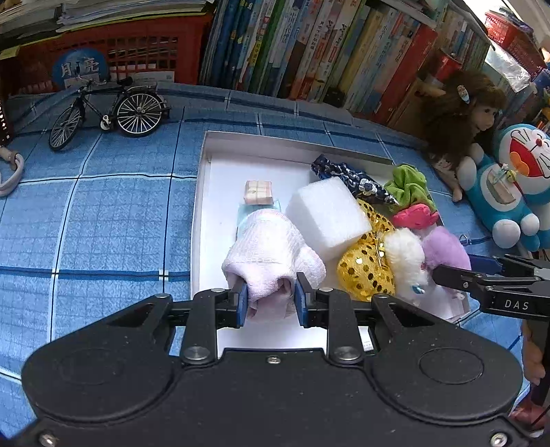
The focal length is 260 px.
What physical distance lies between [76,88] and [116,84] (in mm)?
72

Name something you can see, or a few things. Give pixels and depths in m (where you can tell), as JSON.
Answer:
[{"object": "white shallow box", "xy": [206, 179], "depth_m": 0.264}, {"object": "model bicycle", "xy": [110, 110], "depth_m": 0.267}, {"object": "blue cat plush", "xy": [515, 185]}, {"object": "white foam block", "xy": [327, 217], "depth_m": 0.212}, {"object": "red crate", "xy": [137, 51], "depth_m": 0.256}, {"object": "small wrapped cube", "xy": [257, 193], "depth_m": 0.232}]

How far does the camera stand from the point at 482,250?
34.3cm

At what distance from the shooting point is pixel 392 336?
6.5cm

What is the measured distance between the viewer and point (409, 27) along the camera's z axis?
306 millimetres

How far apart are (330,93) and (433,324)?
46.2 cm

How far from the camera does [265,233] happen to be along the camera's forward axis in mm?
158

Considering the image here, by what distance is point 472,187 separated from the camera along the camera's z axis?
382mm

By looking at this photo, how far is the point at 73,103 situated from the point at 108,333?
0.340 metres

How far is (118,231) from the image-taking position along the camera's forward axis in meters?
0.206

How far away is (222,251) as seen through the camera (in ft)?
0.749

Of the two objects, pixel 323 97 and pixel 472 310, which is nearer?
pixel 472 310

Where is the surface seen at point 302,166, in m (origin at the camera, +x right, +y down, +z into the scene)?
(0.036, -0.063, 0.313)

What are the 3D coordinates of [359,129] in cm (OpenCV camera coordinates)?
(15.2, -15.5, 41.7)

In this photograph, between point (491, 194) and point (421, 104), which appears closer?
point (491, 194)

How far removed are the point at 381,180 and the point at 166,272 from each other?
301 mm

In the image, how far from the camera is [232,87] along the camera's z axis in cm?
35.8

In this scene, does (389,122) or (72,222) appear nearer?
(72,222)
